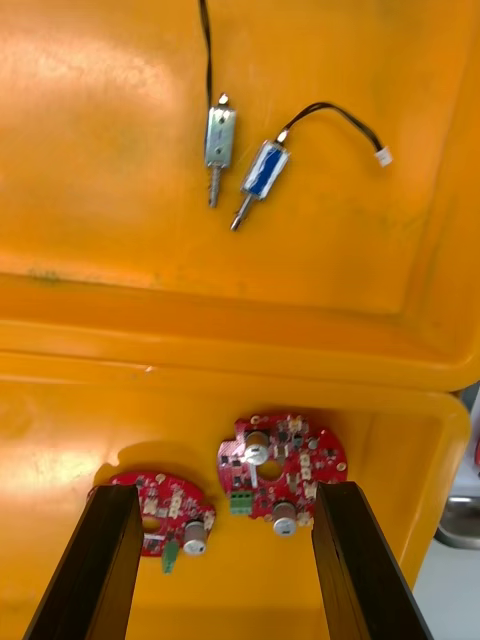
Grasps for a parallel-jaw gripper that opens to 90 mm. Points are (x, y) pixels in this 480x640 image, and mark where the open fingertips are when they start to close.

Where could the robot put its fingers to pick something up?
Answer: [[181, 216], [256, 85]]

